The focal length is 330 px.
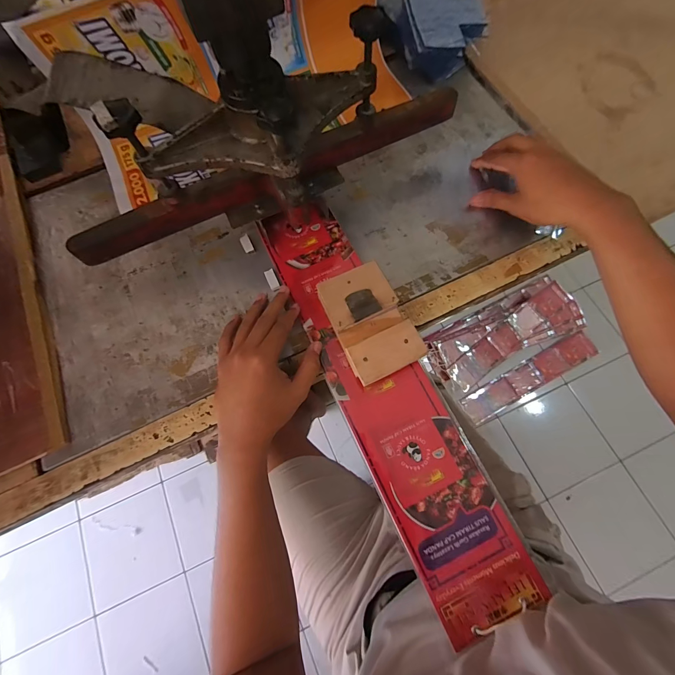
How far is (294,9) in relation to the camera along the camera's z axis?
48.0 cm

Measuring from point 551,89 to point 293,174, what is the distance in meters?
0.47

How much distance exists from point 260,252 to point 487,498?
39.2 cm

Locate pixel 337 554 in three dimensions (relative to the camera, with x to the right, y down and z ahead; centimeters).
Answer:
(0.0, 33.7, 51.6)

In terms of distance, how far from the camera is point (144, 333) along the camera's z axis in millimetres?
415

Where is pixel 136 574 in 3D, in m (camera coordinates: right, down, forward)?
(-0.680, 0.802, 1.124)

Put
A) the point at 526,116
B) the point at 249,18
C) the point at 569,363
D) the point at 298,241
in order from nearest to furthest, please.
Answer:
1. the point at 249,18
2. the point at 298,241
3. the point at 526,116
4. the point at 569,363

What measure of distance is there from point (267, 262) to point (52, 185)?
0.37 meters

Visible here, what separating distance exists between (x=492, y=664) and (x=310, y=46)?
0.78 meters

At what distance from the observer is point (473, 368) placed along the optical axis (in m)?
1.22

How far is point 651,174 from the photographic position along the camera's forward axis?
45.1 centimetres

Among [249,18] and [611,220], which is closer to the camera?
[249,18]

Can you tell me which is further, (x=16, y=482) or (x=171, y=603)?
(x=171, y=603)

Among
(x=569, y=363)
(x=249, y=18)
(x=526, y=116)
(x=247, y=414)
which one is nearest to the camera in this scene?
(x=249, y=18)

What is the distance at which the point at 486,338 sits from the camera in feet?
4.13

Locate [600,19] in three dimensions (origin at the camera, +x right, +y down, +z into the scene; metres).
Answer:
(0.433, -0.525, 0.547)

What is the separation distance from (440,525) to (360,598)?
23.1 centimetres

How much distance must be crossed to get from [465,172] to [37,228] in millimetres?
615

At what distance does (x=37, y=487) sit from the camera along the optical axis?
36.5cm

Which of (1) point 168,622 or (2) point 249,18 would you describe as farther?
(1) point 168,622

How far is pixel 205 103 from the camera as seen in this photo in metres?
0.36

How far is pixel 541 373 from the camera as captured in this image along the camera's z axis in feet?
4.14

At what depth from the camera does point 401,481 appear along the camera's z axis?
1.149ft
